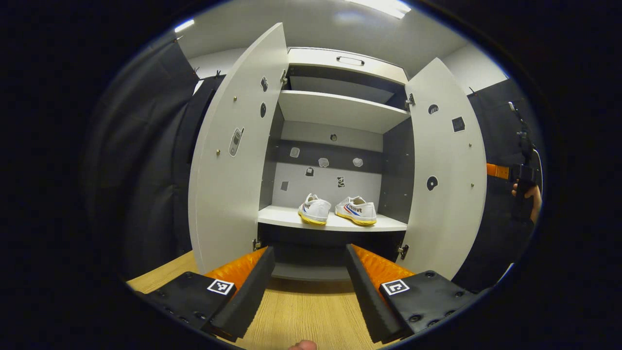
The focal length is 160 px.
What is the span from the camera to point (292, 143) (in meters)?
0.69

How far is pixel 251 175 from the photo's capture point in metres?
0.33

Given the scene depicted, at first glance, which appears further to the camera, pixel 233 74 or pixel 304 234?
pixel 304 234

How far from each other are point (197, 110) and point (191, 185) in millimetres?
1125

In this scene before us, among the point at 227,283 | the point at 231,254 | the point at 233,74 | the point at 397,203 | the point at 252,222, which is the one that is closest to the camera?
the point at 227,283

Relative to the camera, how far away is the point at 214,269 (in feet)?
0.54

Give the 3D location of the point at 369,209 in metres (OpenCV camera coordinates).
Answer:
(0.169, 0.106, 0.414)

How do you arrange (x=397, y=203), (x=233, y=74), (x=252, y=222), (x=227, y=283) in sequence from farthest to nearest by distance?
1. (x=397, y=203)
2. (x=252, y=222)
3. (x=233, y=74)
4. (x=227, y=283)

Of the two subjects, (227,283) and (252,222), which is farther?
(252,222)

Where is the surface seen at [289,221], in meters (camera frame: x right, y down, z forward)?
(-0.058, 0.140, 0.415)

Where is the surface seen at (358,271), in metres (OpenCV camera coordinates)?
(0.037, 0.082, 0.096)

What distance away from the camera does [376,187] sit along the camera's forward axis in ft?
2.33

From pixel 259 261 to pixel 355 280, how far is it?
0.272ft

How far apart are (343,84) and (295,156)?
436 mm

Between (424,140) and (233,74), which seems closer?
(233,74)

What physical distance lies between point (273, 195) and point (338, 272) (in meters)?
0.47

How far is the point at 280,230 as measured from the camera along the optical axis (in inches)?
26.96

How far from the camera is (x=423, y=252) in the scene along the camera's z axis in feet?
1.01

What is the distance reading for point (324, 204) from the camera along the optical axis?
39.5 centimetres

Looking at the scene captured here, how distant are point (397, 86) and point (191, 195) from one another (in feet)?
2.51

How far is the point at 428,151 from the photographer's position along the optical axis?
1.190 ft

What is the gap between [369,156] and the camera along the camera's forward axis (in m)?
0.70

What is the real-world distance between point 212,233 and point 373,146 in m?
0.74
